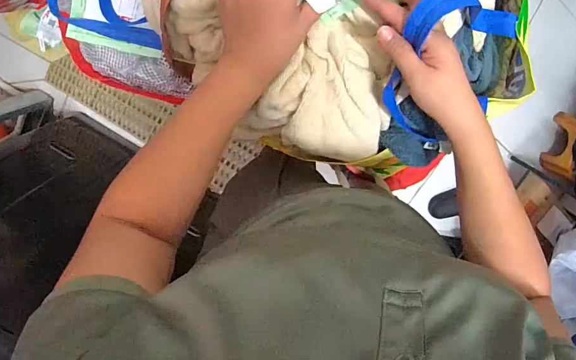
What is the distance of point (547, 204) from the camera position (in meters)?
1.061

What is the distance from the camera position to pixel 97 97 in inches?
44.83

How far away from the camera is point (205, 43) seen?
0.393 m

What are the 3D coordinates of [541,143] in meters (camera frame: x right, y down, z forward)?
(0.943, -0.149, 1.233)

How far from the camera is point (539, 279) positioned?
301 mm

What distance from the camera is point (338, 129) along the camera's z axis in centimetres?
42.0

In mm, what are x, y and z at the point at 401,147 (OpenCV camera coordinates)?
(126, -37, 422)

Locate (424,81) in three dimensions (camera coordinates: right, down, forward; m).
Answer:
(0.114, -0.082, 0.306)

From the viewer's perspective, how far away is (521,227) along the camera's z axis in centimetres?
30.6

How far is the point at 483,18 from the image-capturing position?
14.91 inches

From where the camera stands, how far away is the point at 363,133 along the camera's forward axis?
0.423 meters

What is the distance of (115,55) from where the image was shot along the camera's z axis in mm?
513

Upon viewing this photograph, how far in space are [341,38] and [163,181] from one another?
21.9cm
